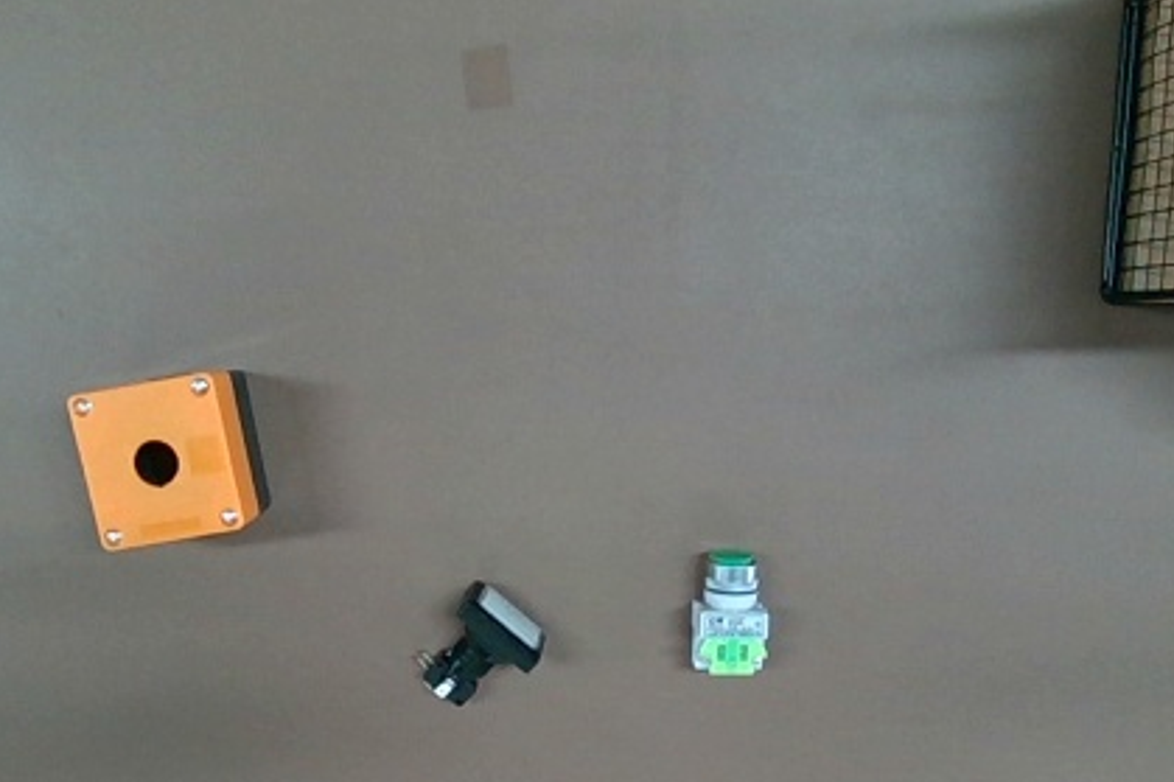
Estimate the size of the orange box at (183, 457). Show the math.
Physical span ≈ 8.2 cm
Opposite edges: (85, 475), (256, 445)
Span in pixels = sqrt((256 - 85)^2 + (475 - 445)^2) = 174 px
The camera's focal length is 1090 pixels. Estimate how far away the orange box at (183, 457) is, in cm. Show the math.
Depth = focal length * physical span / span in pixels = 1090 * 8.2 / 174 = 51.4 cm
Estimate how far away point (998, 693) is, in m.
0.616
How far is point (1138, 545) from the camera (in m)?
0.600
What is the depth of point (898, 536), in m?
0.598
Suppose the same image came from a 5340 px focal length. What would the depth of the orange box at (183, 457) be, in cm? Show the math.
Depth = focal length * physical span / span in pixels = 5340 * 8.2 / 174 = 251.7 cm
